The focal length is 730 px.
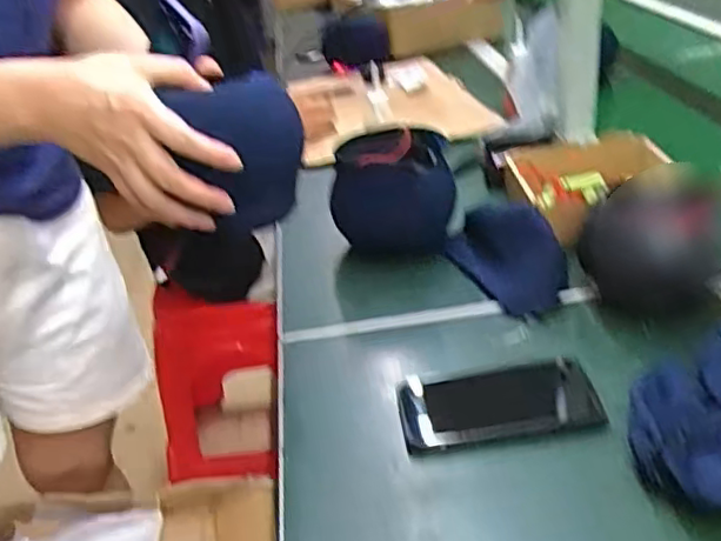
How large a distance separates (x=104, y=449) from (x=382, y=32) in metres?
1.040

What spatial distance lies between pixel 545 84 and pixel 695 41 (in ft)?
1.642

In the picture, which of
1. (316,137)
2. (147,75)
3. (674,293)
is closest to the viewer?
(147,75)

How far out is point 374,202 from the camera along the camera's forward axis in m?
0.803

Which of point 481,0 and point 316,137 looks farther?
point 481,0

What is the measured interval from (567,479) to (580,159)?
472mm

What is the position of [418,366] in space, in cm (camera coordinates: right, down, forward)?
(4.8, 8.0, 60.7)

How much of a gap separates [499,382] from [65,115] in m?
0.378

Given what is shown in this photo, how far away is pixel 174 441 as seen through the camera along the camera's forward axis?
5.159 feet

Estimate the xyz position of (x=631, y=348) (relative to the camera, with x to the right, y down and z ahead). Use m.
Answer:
(0.223, 0.064, 0.597)

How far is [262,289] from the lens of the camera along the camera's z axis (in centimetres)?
129.8

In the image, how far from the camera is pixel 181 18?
62.6cm

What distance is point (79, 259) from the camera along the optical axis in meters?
0.829

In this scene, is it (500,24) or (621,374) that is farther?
(500,24)

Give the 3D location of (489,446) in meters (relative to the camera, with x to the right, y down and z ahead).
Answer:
(0.093, 0.127, 0.524)

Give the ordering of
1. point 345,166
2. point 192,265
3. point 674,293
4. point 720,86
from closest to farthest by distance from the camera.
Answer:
point 674,293 → point 345,166 → point 192,265 → point 720,86

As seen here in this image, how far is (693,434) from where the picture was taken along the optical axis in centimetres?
47.6

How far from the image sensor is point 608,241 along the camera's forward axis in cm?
66.5

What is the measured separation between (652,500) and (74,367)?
641 mm

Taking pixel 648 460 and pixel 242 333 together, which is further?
pixel 242 333

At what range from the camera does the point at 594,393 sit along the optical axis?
0.537 meters

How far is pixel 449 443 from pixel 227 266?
81.7 cm

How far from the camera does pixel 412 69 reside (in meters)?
1.332
